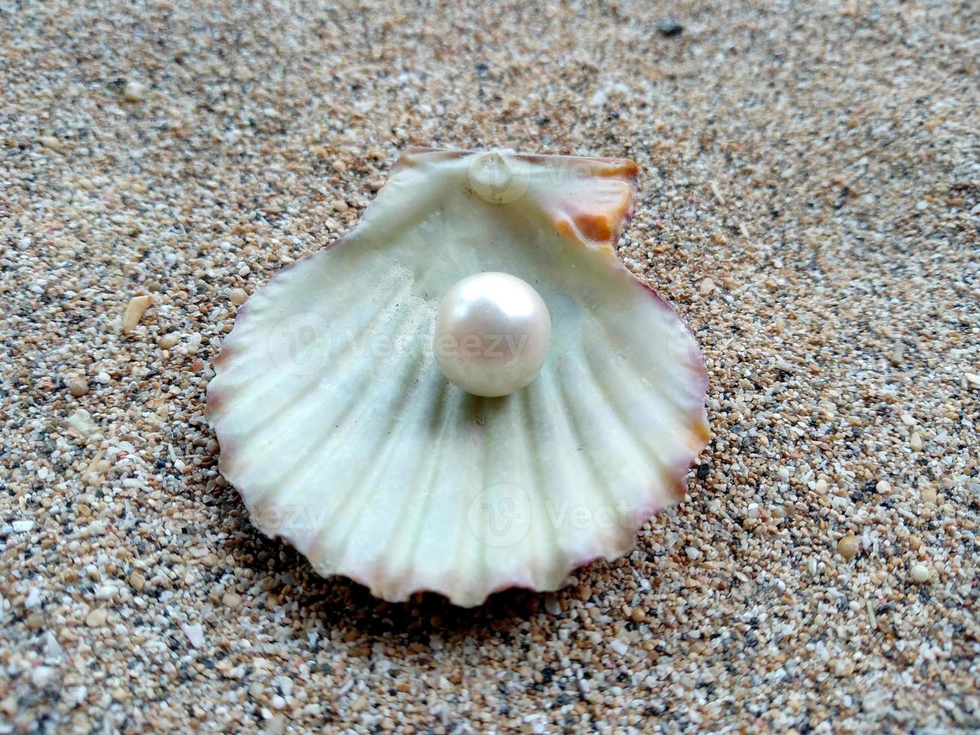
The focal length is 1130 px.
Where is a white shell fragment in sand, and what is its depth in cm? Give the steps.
Position in the image: (447, 447)
Endpoints: (232, 482), (663, 302)
Size in pixels = √((663 − 232)² + (482 − 302)²) = 467 px
True size ≈ 4.1 cm
Distance = focal length × true size ÷ size in pixels = 1130 × 4.1 ÷ 467 = 9.9 cm
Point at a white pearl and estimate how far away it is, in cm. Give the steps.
Position in the image: (491, 334)
Endpoints: (478, 395), (504, 274)
Size in pixels = √((504 − 478)² + (395 − 274)²) = 124 px
True size ≈ 1.0 cm
Distance = focal length × true size ÷ size in pixels = 1130 × 1.0 ÷ 124 = 9.1 cm
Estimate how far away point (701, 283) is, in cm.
11.8
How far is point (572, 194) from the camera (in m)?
0.103
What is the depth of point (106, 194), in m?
0.119
